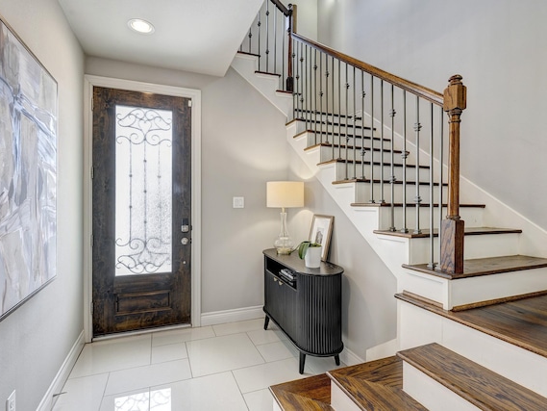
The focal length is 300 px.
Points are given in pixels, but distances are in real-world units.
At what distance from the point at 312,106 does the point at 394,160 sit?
1544 mm

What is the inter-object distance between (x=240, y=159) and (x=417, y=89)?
189 centimetres

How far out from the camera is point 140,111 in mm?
2821

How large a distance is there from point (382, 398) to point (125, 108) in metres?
2.94

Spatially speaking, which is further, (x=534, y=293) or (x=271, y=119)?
(x=271, y=119)

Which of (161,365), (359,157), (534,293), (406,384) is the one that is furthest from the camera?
(359,157)

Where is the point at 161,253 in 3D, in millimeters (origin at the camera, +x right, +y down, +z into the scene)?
(-1086, 467, 2887)

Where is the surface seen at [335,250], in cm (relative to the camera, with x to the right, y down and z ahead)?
(53, 39, 255)

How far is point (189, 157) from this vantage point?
117 inches

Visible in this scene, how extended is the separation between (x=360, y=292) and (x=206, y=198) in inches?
67.5

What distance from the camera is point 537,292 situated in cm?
179

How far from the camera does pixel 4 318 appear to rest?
124cm

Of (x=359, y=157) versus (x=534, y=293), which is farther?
(x=359, y=157)

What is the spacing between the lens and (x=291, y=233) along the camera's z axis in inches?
130

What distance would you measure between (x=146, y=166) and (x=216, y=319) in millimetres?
1680

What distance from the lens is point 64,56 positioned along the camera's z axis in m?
2.11

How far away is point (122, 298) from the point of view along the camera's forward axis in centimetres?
279

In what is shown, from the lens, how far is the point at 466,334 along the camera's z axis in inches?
54.0

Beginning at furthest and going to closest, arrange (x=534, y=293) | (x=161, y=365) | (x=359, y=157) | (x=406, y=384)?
(x=359, y=157) → (x=161, y=365) → (x=534, y=293) → (x=406, y=384)

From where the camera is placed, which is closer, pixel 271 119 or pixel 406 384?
pixel 406 384

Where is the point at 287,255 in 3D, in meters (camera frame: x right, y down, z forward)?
(0.13, 0.48, 2.84)

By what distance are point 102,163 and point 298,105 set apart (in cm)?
218

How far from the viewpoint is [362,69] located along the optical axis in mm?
2070
